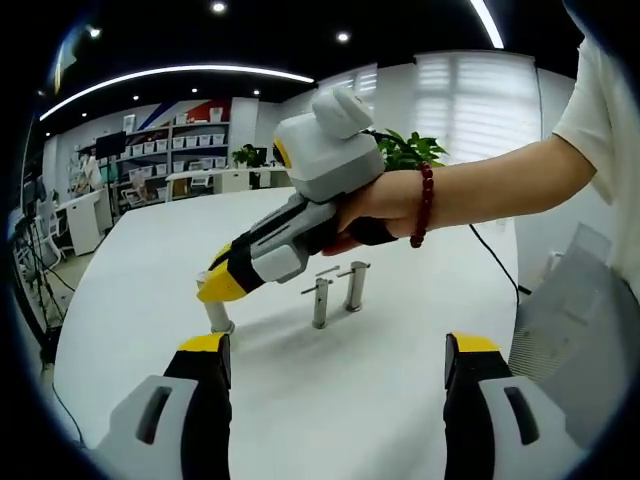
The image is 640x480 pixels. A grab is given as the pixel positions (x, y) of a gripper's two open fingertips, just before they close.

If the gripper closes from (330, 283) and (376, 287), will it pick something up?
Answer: Yes

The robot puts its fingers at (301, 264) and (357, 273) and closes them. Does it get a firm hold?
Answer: No

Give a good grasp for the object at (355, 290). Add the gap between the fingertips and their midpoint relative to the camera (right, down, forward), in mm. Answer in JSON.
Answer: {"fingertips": [[321, 282], [384, 289]], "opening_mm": 82, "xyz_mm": [25, 54, 264]}

